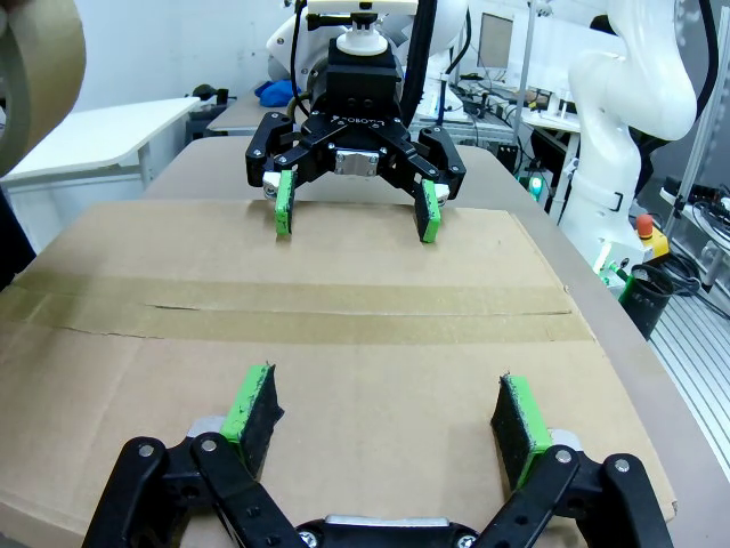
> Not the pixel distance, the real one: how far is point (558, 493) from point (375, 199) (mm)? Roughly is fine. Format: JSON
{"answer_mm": 492}
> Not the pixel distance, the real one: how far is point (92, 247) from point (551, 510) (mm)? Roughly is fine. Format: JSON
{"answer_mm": 278}
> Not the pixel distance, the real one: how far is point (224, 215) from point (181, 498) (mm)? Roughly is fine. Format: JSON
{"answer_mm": 222}
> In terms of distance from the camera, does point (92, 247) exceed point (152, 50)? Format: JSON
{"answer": false}
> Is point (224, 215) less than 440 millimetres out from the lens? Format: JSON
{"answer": true}
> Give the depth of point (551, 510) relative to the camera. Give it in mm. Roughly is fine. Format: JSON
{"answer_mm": 74}
